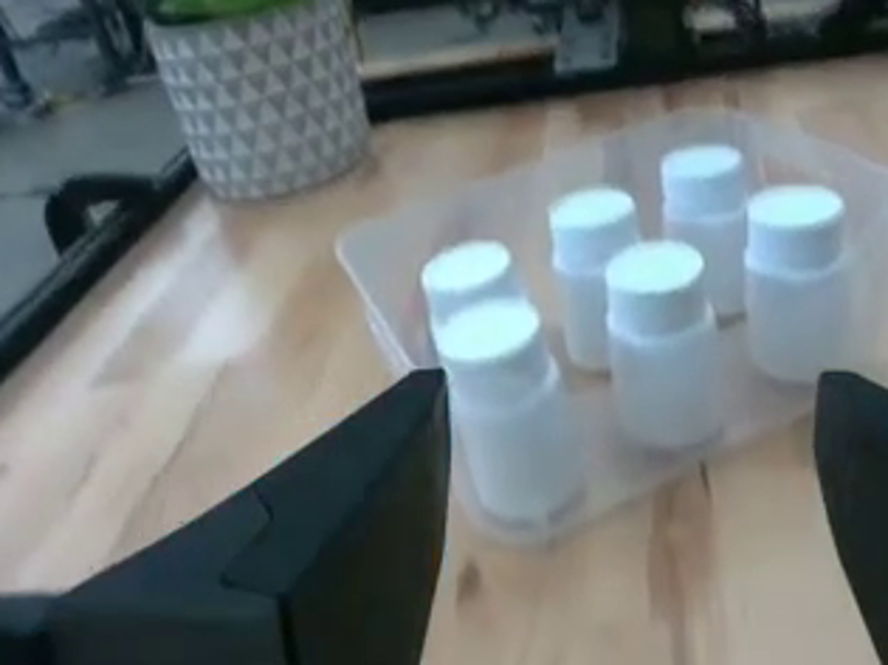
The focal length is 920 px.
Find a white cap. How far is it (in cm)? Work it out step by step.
Position in the image: (799, 212)
Edge pixels: (748, 228), (844, 228)
Apparent size = 844 - 748 = 96 px
True size: about 3.6 cm
Distance = focal length * true size / apparent size = 920 * 3.6 / 96 = 34.5 cm
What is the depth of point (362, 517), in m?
0.072
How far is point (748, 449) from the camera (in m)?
0.367
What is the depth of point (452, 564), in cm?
34.2
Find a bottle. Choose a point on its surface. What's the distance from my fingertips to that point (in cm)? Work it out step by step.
Where the fingertips would meet: pixel (636, 412), depth: about 11.0 cm
Bottle: pixel (661, 311), depth: about 33.3 cm
Ahead = object depth - fingertip depth = 33.3 - 11.0 = 22.3 cm
Right of the fingertips: about 3.0 cm
Down from the fingertips: about 0.2 cm
Distance = sqrt(ahead^2 + right^2 + down^2) = sqrt(22.3^2 + 3.0^2 + 0.2^2) = 22.5 cm
